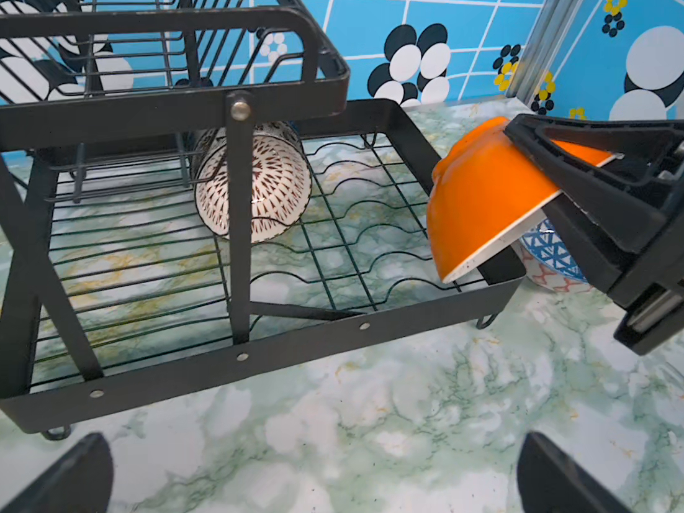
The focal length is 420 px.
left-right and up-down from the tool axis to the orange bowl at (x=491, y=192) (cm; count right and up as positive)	(9.1, 0.6)
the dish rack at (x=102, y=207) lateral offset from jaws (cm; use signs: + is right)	-22.5
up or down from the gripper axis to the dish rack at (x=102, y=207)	down
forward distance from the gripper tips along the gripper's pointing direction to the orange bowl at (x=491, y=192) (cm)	12.7
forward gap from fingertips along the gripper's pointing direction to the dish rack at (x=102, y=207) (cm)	35.5
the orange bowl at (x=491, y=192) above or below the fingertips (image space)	above
